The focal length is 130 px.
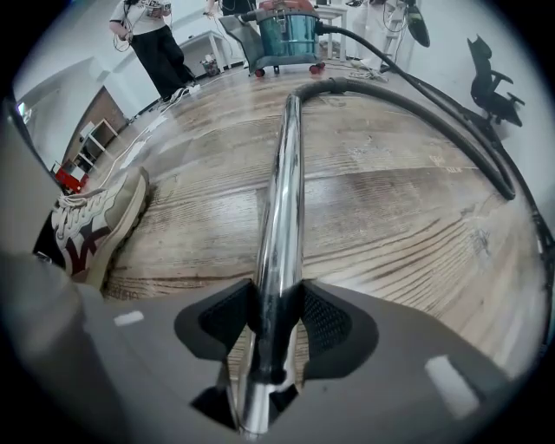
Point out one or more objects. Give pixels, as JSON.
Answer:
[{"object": "sneaker", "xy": [95, 221]}, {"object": "hose", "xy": [432, 116]}, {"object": "chrome tube", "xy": [286, 173]}]

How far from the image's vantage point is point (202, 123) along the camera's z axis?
29.4 cm

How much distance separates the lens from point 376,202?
6.40 inches

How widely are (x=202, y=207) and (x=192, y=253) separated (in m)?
0.070

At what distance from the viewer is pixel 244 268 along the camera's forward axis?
0.150 metres

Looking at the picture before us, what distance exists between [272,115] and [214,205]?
25.9 cm

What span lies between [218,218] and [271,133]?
0.200m

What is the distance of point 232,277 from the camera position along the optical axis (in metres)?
0.148

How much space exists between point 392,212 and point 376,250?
0.215 feet

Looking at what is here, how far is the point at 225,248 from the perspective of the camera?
0.522 ft

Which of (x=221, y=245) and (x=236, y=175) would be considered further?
(x=236, y=175)

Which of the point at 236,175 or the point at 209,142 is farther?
the point at 209,142

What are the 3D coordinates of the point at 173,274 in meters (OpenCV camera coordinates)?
(-0.144, 0.081, 0.149)

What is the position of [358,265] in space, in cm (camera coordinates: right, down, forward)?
(9.8, 5.8, 13.7)

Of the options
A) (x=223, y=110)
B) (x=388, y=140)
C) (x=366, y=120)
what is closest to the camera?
(x=388, y=140)

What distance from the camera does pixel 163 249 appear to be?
0.164 m

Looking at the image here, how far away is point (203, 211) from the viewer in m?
0.183

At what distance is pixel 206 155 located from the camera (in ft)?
0.765
